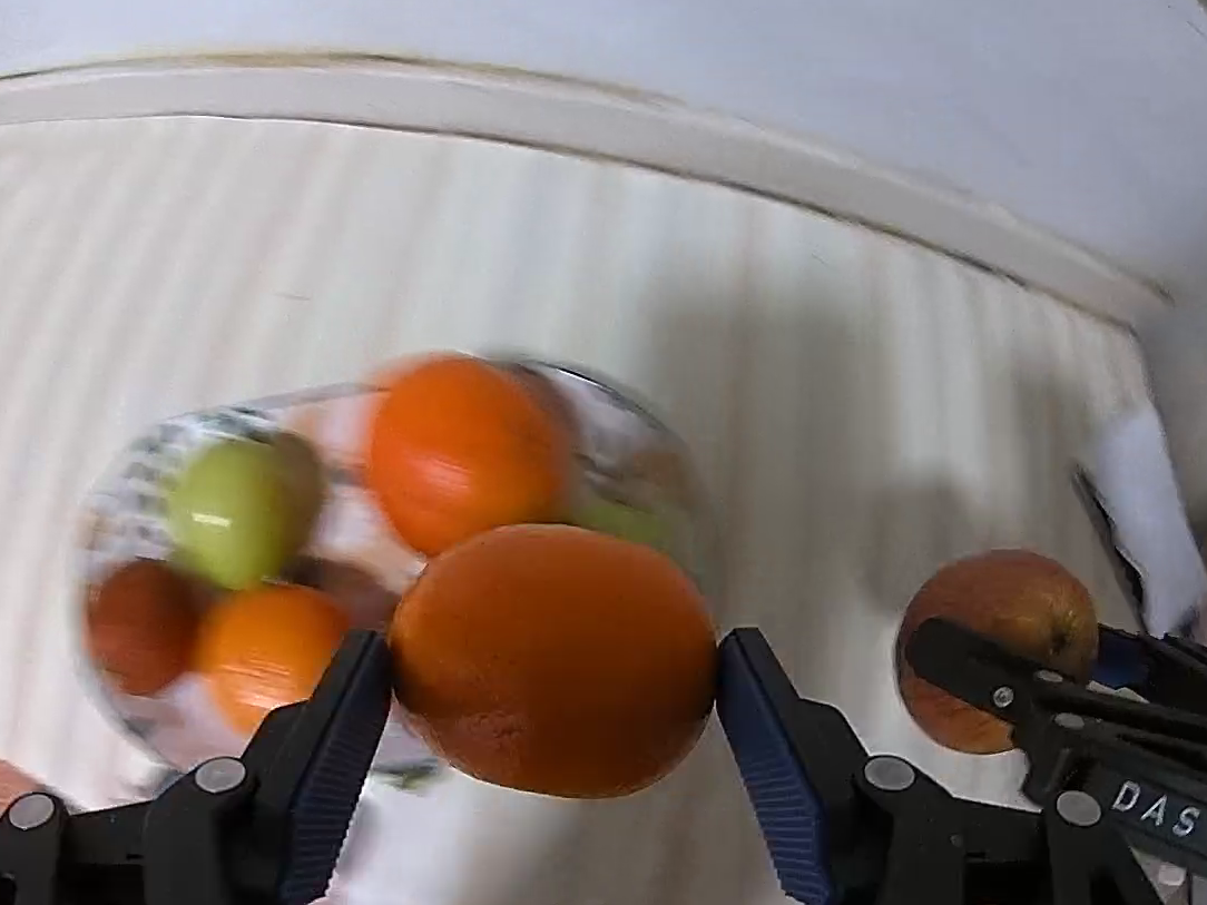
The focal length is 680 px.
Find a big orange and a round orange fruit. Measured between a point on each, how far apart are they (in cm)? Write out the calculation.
Big orange: at (464, 454), depth ~ 22.7 cm
Round orange fruit: at (553, 660), depth ~ 9.9 cm
Offset in the image plane ~ 4.3 cm
Depth offset = 22.7 - 9.9 = 12.8 cm
Distance = sqrt(offset in the image plane**2 + depth offset**2) = sqrt(4.3**2 + 12.8**2) = 13.5 cm
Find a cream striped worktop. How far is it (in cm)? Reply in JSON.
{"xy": [100, 330], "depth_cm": 31.0}
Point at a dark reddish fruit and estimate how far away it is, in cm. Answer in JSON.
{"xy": [141, 627], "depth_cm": 21.6}
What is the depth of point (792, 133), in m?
0.338
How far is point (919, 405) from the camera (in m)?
0.342
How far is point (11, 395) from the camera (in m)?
0.294
